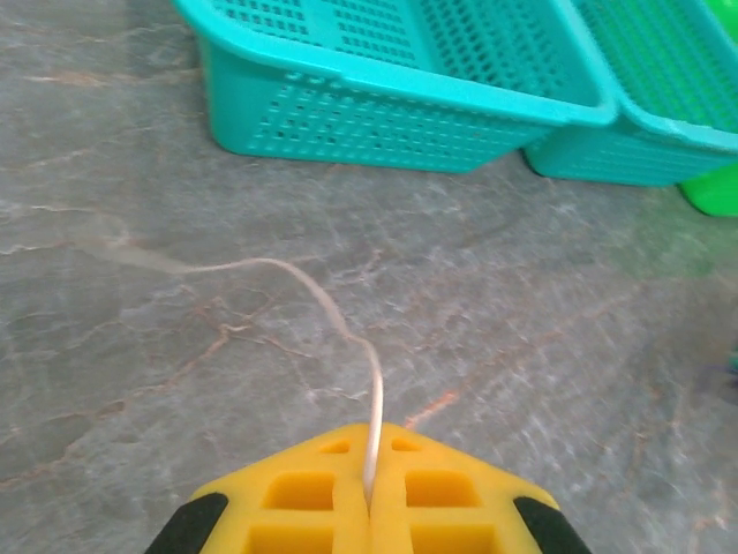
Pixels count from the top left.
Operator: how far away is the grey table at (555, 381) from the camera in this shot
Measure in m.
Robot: About 0.303 metres from the camera.
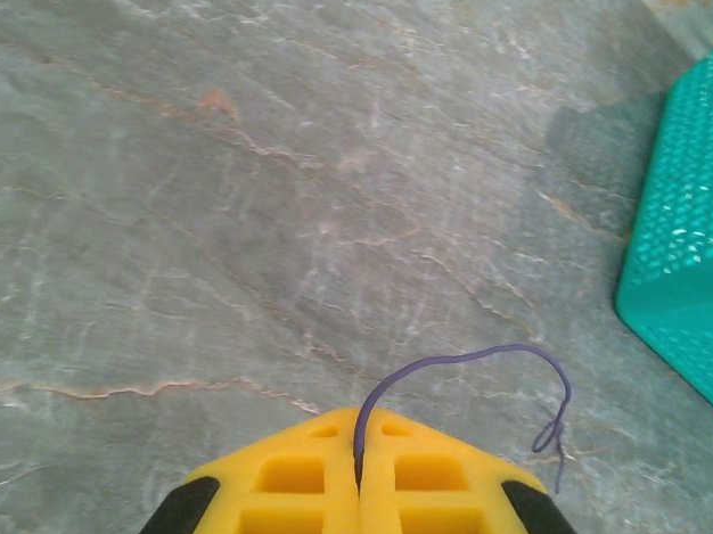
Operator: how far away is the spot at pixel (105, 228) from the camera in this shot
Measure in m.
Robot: About 0.180 metres from the camera.
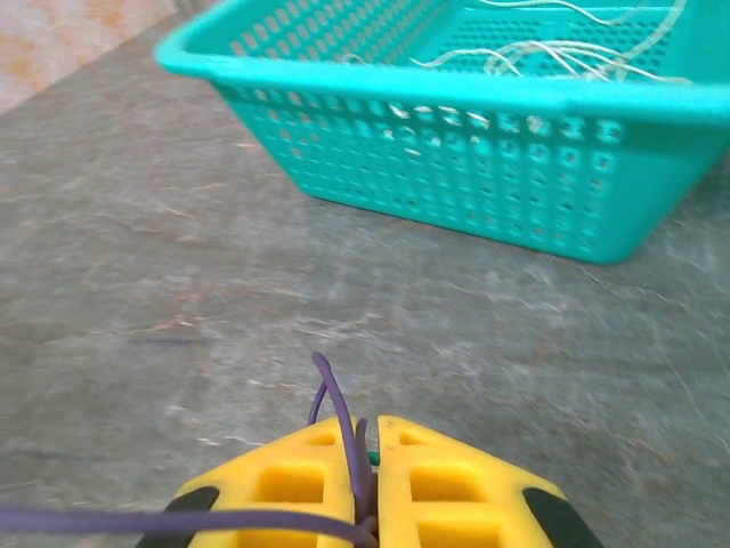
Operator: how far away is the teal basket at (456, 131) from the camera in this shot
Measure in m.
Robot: About 0.165 metres from the camera.
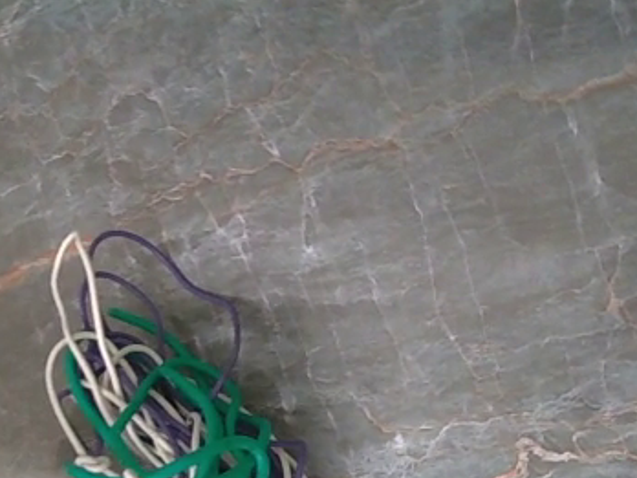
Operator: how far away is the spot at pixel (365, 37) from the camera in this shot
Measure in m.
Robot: About 0.203 metres from the camera.
